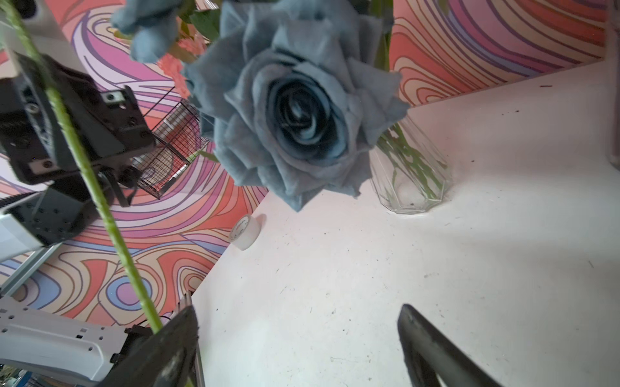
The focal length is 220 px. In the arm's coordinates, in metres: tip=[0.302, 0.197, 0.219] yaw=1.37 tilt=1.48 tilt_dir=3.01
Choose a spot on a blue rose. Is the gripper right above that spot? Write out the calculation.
Blue rose: at (294, 110)
Where the gripper would land: below the picture
Offset right in the picture ≈ 0.041 m
Offset up in the picture ≈ 0.040 m
Picture right, in the arm's axes = (cos(yaw), sin(yaw)) = (cos(1.37), sin(1.37)) = (0.199, 0.980)
Picture up, in the arm's axes = (-sin(yaw), cos(yaw)) = (-0.980, 0.199)
Move = offset right × picture right + offset up × picture up = 0.041 × (0.199, 0.980) + 0.040 × (-0.980, 0.199) = (-0.031, 0.048) m
Target = tip + move = (0.302, 0.197) + (-0.031, 0.048) = (0.271, 0.245) m
Distance to move = √((-0.031)² + 0.048²) = 0.057 m
Lined up (within 0.02 m)? 0.057 ≥ 0.02, so no
